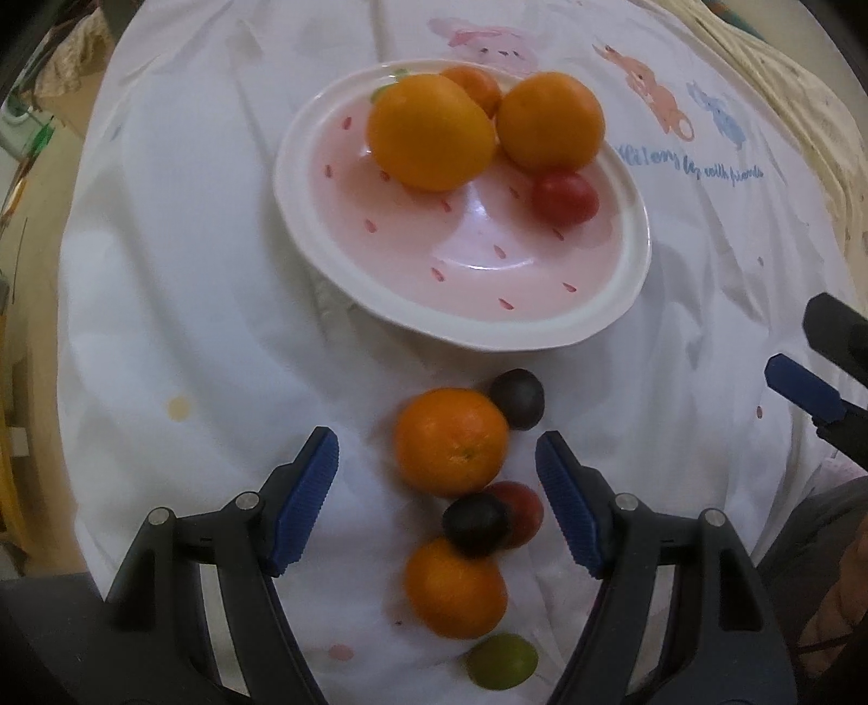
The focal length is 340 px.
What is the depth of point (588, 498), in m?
0.073
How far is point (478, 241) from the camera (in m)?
0.159
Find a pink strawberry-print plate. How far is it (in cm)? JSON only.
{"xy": [478, 271], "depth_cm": 15.4}
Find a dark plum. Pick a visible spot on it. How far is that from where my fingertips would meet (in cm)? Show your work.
Where the fingertips would meet: pixel (435, 435), depth ≈ 13.1 cm
Dark plum: pixel (518, 399), depth ≈ 13.3 cm
Forward = object depth - fingertip depth = 13.3 - 13.1 = 0.2 cm
Right of the fingertips ≈ 3.4 cm
Down from the fingertips ≈ -1.4 cm
Straight-line distance = sqrt(forward^2 + right^2 + down^2) = sqrt(0.2^2 + 3.4^2 + (-1.4)^2) = 3.7 cm
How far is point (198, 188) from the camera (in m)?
0.122
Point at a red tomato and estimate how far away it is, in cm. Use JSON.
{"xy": [565, 198], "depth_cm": 15.0}
